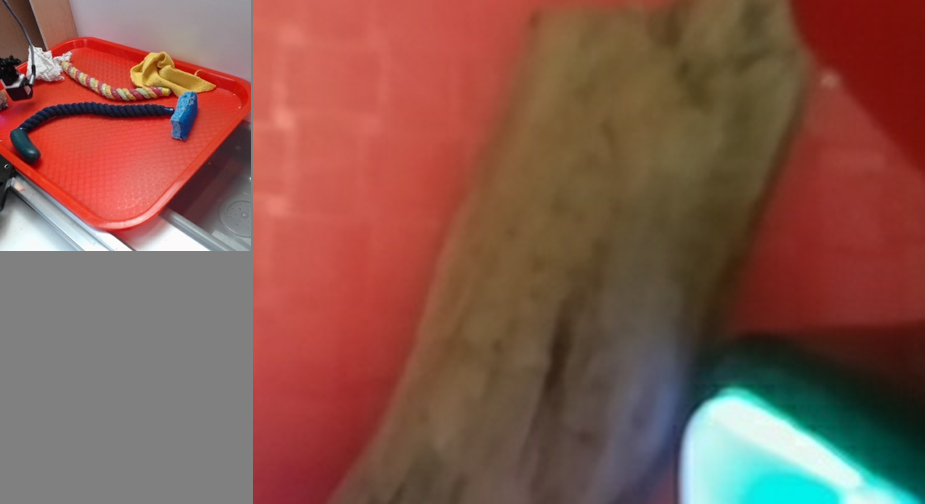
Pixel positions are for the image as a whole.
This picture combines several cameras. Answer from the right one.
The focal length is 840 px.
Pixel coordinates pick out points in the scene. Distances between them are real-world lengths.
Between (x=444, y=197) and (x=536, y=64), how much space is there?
0.050 feet

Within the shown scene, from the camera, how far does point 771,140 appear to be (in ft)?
0.222

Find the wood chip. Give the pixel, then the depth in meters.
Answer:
(575, 324), 0.064 meters

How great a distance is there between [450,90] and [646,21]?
19 mm

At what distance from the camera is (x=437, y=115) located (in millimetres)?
77

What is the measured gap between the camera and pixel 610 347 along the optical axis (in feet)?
0.210

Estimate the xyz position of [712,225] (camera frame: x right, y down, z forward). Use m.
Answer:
(0.009, -0.002, 0.066)

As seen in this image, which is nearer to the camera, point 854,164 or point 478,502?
point 478,502

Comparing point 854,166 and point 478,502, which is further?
point 854,166

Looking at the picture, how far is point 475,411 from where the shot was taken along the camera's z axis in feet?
0.207

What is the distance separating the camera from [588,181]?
0.215 ft

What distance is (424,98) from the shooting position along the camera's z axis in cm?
7.7

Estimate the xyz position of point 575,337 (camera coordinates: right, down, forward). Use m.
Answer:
(-0.001, 0.006, 0.064)

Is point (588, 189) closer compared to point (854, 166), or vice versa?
point (588, 189)

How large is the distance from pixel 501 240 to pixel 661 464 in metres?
0.021

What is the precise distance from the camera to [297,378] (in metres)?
0.074

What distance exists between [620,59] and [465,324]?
0.081ft

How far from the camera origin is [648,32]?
0.072 meters
